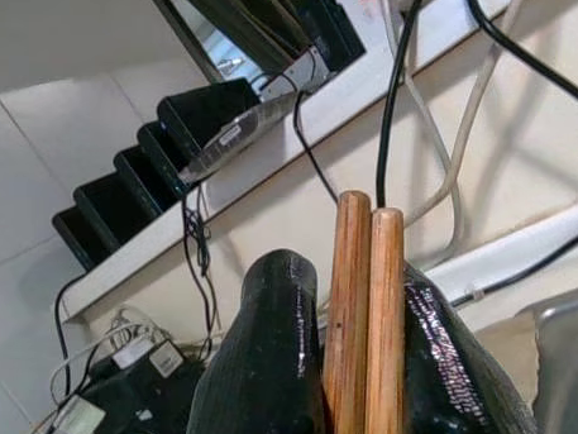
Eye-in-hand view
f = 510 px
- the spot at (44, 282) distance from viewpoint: 84cm.
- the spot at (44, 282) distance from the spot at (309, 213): 53cm.
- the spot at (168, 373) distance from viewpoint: 64cm.
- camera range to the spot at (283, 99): 48cm.
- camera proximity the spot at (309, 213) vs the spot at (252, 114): The spot at (252, 114).
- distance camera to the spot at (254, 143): 51cm.
